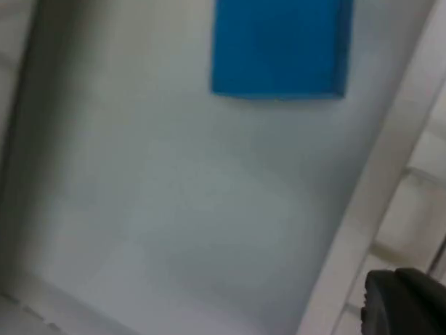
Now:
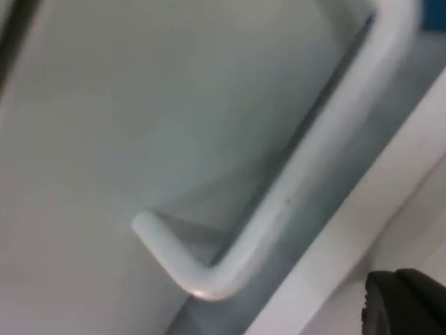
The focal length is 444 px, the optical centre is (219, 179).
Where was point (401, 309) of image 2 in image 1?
on the gripper
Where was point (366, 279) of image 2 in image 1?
on the gripper
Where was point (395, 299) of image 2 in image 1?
on the gripper
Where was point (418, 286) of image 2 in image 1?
on the gripper
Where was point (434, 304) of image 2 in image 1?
on the gripper
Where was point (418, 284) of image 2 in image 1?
on the gripper
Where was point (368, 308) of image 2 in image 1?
on the gripper
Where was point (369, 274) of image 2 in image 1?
on the gripper
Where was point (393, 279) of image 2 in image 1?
on the gripper
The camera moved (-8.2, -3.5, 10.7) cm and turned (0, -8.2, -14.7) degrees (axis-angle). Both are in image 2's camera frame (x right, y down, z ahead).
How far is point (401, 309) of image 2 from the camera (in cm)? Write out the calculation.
In image 1: it moves with the camera, so can't triangulate
Estimated depth: about 9.5 cm
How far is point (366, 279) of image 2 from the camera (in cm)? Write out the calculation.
In image 1: it moves with the camera, so can't triangulate
Estimated depth: about 11.8 cm
